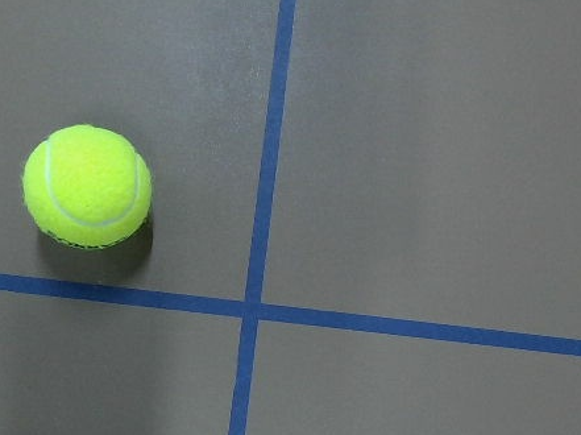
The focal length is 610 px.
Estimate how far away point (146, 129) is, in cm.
37.9
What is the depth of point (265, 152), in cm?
38.1
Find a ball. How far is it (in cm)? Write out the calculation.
Location: (84, 178)
Edges: (23, 186), (150, 186)
Apparent size = 150 - 23 = 127 px
Actual size ≈ 6.6 cm
Distance = focal length · actual size / apparent size = 610 · 6.6 / 127 = 31.7 cm
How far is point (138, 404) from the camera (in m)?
0.366
